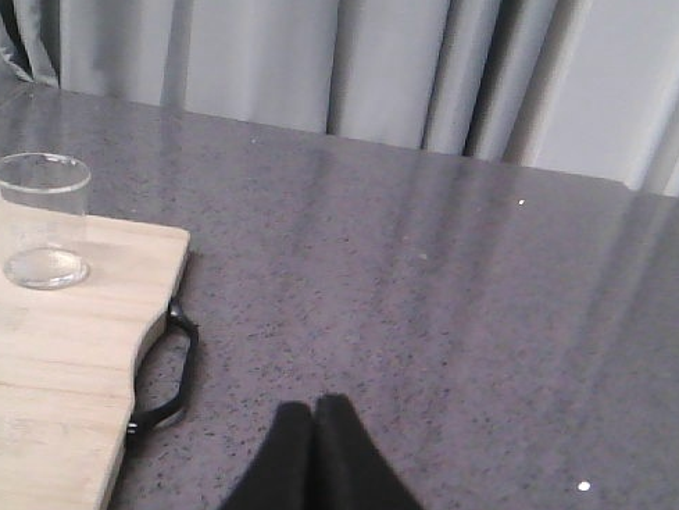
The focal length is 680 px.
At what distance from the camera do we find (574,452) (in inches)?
14.26

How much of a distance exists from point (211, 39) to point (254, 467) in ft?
2.36

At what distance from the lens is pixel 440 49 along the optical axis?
0.74 meters

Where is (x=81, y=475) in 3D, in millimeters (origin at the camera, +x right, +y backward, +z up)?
(-100, -261, -86)

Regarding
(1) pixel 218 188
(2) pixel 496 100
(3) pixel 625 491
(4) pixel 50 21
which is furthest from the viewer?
(2) pixel 496 100

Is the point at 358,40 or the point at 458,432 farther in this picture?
the point at 358,40

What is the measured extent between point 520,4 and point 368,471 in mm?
726

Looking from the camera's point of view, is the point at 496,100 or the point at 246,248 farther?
the point at 496,100

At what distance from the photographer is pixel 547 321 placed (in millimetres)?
484

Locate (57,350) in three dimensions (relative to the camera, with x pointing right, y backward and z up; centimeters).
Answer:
(-13.6, -32.5, -4.6)

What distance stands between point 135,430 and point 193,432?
32mm

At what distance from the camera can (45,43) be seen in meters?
0.72

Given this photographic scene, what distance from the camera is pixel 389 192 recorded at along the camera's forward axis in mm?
649

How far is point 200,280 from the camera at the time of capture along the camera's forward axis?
0.45 meters

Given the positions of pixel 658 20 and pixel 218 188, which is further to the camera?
pixel 658 20

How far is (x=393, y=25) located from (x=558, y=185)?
0.25 m

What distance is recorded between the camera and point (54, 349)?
326 millimetres

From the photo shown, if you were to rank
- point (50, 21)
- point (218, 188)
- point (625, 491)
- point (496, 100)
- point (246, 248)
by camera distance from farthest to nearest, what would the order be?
point (496, 100) > point (50, 21) > point (218, 188) > point (246, 248) > point (625, 491)

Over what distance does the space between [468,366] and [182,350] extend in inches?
6.74

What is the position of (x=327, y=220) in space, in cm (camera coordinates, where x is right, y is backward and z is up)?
(-1.1, -56.9, 2.9)

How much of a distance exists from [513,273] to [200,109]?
41.7 centimetres

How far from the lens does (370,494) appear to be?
8.3cm

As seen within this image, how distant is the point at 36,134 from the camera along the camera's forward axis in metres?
0.61
